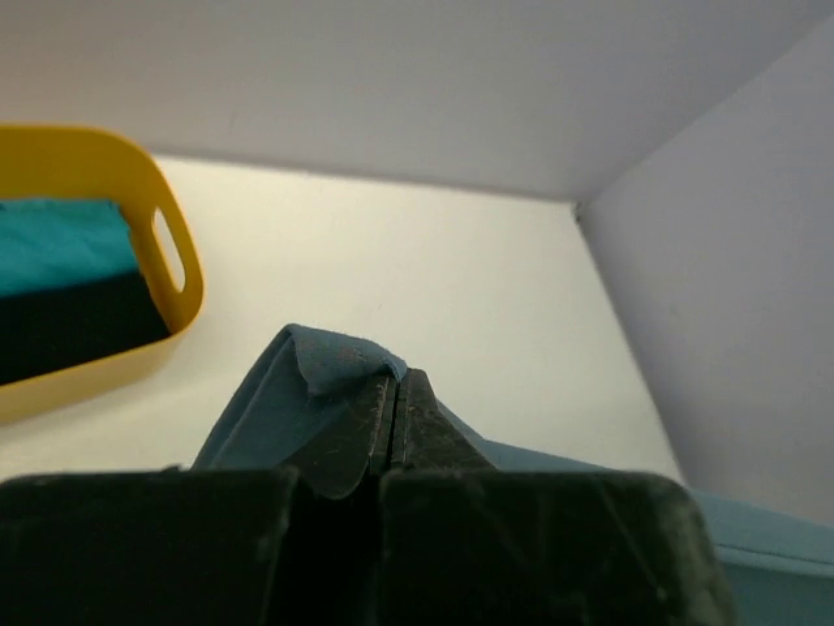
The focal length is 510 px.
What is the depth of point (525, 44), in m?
0.574
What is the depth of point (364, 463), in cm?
7.8
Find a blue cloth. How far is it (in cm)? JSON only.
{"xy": [59, 244], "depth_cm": 45.8}
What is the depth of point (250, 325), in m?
0.577
